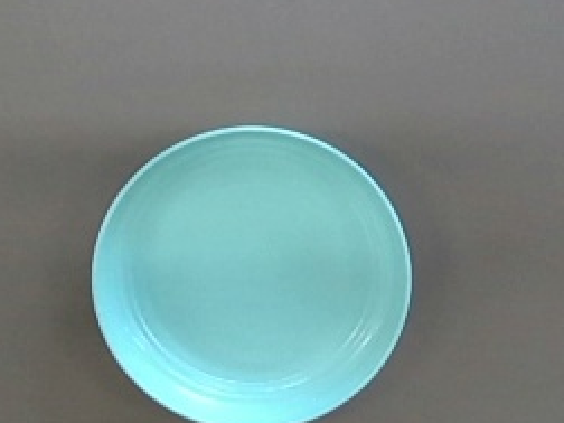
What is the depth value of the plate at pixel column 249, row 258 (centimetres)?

The camera is 55.7 cm from the plate at pixel column 249, row 258.

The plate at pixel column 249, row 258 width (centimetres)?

Close to 19.7 cm.

